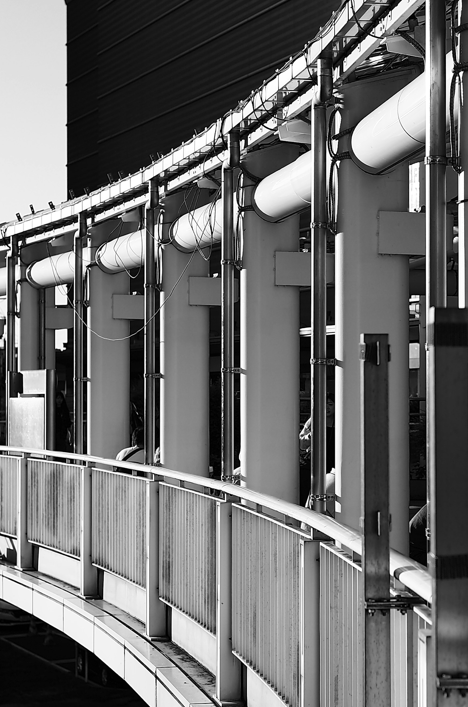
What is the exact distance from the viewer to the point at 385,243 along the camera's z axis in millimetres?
9583

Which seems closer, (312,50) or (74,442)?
(312,50)

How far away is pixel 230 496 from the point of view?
26.6ft

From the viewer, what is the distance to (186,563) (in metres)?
8.94

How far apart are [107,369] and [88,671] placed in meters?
3.83

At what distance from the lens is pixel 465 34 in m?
7.06

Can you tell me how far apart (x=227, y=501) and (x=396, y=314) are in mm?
2593

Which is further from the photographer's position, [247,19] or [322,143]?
[247,19]

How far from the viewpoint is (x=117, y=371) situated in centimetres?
1774

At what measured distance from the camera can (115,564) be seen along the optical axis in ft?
36.7

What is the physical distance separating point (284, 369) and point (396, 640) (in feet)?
27.0

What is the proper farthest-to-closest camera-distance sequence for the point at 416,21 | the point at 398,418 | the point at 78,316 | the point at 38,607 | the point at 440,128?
the point at 78,316 → the point at 38,607 → the point at 398,418 → the point at 416,21 → the point at 440,128

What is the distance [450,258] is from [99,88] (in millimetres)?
35548

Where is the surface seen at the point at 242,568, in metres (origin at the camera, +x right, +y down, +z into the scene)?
(0.05, 1.17, 7.36)

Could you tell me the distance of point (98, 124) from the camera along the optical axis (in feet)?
152

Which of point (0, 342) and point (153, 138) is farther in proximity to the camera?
point (153, 138)

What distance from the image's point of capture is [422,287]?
63.1ft

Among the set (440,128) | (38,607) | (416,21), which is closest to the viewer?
(440,128)

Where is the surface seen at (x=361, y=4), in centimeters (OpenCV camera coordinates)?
(75, -206, 801)

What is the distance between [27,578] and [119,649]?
3991 millimetres

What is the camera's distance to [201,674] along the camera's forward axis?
346 inches

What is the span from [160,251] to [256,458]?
357cm

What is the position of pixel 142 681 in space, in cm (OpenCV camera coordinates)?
(-63, 227, 939)
